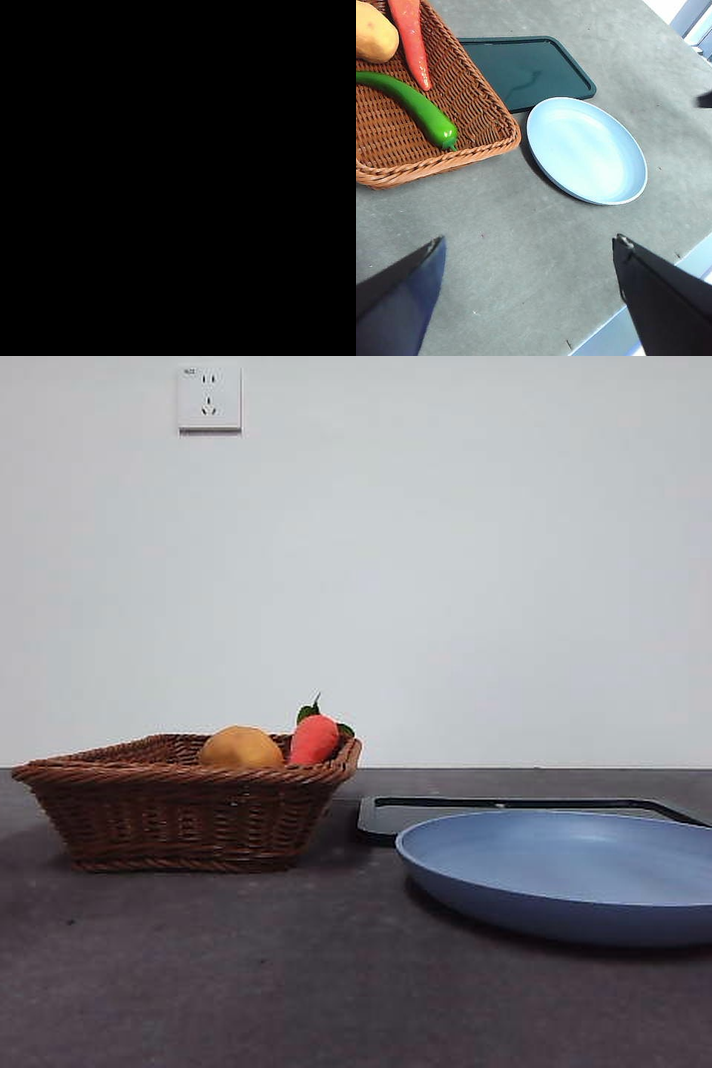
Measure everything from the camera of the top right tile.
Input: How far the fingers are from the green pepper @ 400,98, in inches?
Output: ~13.2 inches.
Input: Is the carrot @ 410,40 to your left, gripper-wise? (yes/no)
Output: Yes.
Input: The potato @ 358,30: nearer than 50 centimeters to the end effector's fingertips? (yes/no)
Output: Yes.
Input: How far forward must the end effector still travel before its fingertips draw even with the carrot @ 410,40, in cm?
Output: ~36.0 centimeters.
